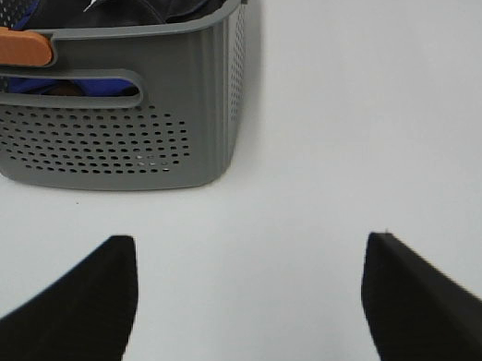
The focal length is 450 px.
**Suppose the picture is shown in a mirror. Does the grey perforated basket @ <123, 130> then appear on the right?
Options: no | yes**
yes

**If I poke the grey perforated basket @ <123, 130> on its right side, will it slide toward the centre of the photo?
Options: no | yes**
no

**Cutting the print down the middle and keeping only the right piece, would you still have most of the orange handle @ <2, 42>?
Options: no | yes**
no

